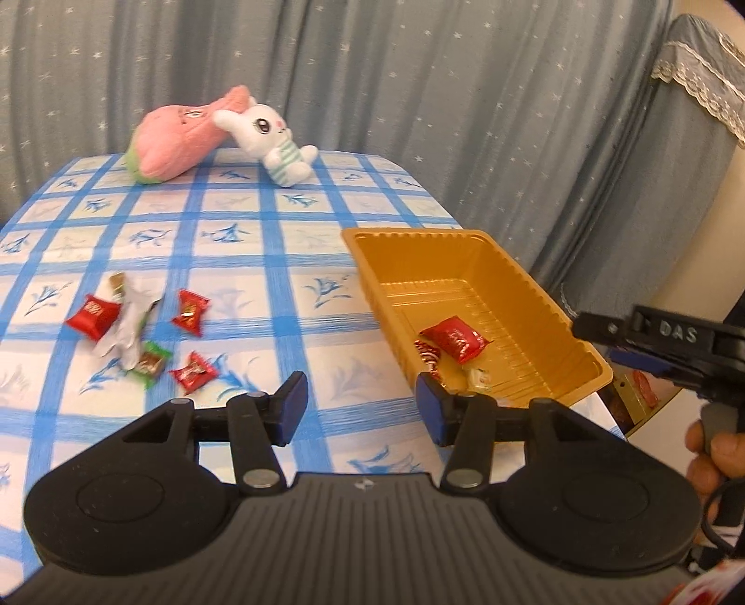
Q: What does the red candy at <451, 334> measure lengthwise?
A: The estimate for the length of the red candy at <451, 334> is 52 millimeters.
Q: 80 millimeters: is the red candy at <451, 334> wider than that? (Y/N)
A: N
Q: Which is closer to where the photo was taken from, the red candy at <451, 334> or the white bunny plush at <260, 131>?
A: The red candy at <451, 334> and the white bunny plush at <260, 131> differ in depth, and the closer of them is the red candy.
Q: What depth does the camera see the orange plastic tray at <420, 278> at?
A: In this image, the depth of the orange plastic tray at <420, 278> is roughly 438 millimeters.
